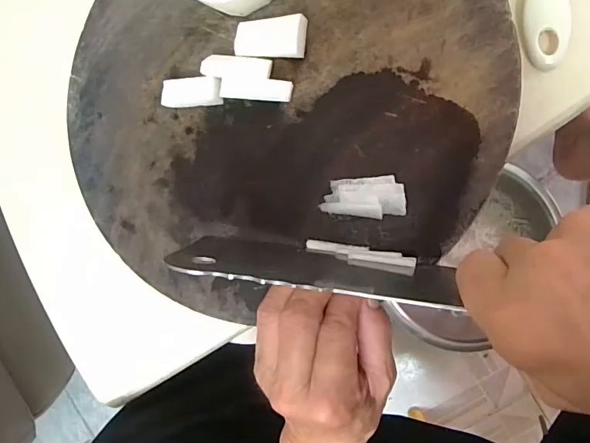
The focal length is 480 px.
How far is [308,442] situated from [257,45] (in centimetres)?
24.2

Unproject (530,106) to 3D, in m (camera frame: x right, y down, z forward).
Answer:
(0.148, -0.073, 0.270)

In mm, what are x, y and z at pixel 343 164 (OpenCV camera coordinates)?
(27, -32, 270)

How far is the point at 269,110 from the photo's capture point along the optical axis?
0.28 m

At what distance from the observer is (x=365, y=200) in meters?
0.26

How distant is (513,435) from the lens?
0.42 m

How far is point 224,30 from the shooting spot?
28.6 centimetres

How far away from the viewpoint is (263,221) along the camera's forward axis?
0.939 ft

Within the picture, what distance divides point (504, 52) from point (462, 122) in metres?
0.05

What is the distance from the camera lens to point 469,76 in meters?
0.24

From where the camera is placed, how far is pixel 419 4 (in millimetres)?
250

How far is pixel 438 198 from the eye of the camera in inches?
9.96

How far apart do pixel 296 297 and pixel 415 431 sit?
31.8 cm

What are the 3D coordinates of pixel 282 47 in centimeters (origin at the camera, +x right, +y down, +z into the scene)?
(-1.0, -10.0, 26.1)

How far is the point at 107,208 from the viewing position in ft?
1.04
